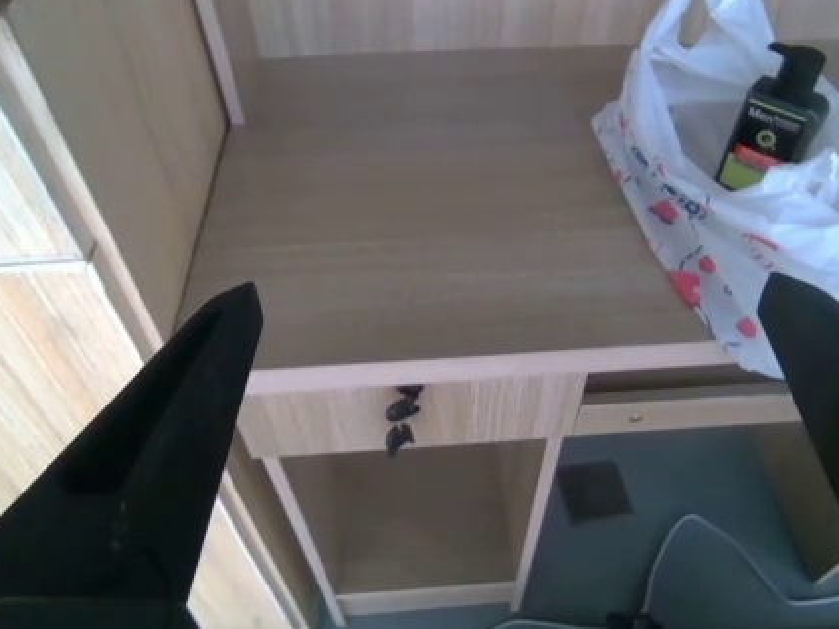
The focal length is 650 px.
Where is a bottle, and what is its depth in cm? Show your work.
Location: (784, 107)
Opposite edges: (744, 106), (812, 137)
Apparent size = √((812 − 744)² + (137 − 106)²) = 75 px
True size ≈ 6.1 cm
Depth = focal length × true size ÷ apparent size = 650 × 6.1 ÷ 75 = 52.9 cm
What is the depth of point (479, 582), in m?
0.958
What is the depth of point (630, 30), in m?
0.764
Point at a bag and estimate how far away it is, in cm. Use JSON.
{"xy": [818, 224], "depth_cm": 41.1}
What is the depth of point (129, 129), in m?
0.432
